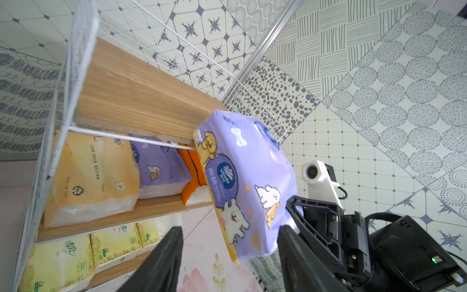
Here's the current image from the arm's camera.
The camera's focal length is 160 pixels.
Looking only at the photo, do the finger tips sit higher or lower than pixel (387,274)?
higher

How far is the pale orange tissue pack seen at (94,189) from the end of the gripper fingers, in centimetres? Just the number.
20.9

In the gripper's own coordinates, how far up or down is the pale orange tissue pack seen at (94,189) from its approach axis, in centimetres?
down: 5.7

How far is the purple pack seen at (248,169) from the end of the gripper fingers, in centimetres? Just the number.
7.0

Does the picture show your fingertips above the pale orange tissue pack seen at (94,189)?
no

